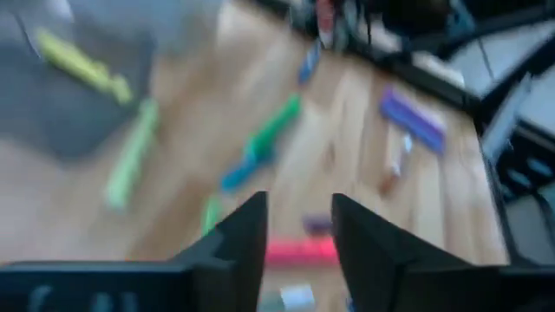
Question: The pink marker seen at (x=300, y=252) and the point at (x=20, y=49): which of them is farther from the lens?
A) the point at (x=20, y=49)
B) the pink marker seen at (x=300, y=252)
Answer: A

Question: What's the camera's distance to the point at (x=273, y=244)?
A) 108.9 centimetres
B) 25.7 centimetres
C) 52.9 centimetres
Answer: B

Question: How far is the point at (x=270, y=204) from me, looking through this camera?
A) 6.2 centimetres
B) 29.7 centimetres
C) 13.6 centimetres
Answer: B

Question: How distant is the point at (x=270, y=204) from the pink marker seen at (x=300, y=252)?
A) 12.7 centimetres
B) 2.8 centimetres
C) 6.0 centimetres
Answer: C

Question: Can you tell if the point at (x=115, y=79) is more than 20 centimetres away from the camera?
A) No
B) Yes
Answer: B

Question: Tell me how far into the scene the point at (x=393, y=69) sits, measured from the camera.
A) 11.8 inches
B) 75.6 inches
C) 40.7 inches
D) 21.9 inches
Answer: D

